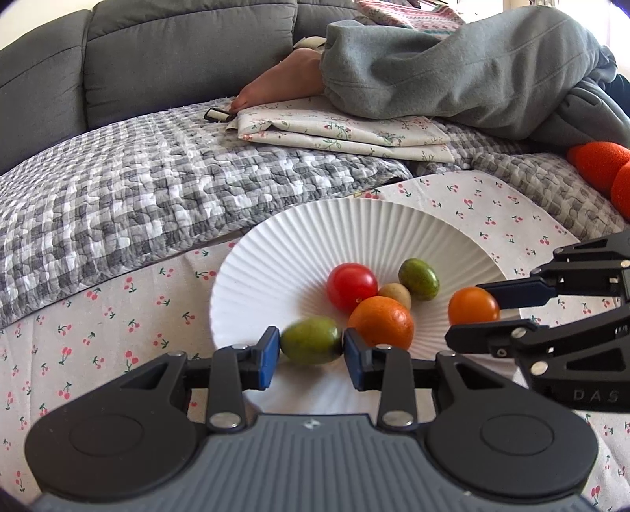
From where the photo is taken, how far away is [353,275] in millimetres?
205

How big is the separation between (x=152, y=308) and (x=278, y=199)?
16.3cm

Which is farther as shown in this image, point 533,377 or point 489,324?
point 489,324

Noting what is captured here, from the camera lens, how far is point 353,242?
250 millimetres

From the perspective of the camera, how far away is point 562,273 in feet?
0.405

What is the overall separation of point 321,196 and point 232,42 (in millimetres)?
572

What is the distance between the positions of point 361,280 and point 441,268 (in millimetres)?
78

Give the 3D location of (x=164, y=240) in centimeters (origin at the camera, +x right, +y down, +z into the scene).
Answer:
(-14.1, -2.3, 25.6)

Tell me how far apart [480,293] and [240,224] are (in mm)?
220

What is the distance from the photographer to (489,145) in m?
0.448

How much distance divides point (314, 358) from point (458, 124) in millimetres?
517

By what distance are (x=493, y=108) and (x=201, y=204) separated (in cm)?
49.1

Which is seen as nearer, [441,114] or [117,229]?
[117,229]

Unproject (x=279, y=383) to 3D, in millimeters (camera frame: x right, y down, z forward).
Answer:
(-17, 65, 149)

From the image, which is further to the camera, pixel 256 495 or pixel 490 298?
pixel 490 298

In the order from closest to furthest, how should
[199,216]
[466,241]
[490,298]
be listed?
1. [490,298]
2. [466,241]
3. [199,216]

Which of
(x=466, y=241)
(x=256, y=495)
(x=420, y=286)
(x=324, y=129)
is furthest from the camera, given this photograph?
(x=324, y=129)

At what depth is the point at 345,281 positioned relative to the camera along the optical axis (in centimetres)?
20.4

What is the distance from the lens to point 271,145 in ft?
1.100

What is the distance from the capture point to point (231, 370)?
8.6 centimetres

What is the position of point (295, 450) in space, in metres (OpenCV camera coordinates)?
(-0.003, 0.037, 0.049)

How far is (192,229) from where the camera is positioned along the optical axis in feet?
0.873

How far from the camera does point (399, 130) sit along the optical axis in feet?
1.306
